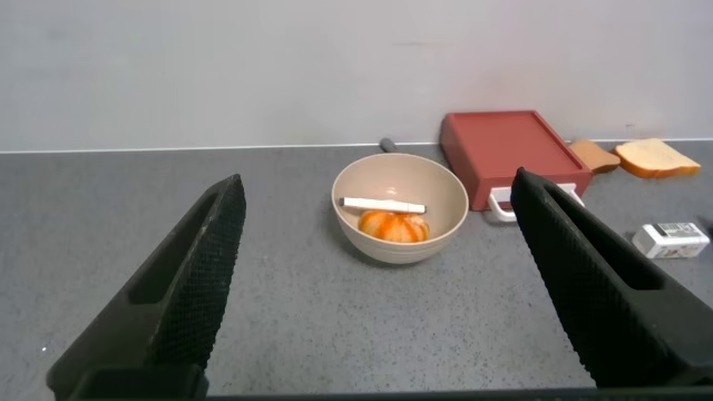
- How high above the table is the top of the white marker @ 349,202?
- 7.2 centimetres
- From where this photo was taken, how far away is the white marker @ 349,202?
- 55.3 centimetres
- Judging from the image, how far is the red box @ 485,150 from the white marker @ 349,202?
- 28.1 centimetres
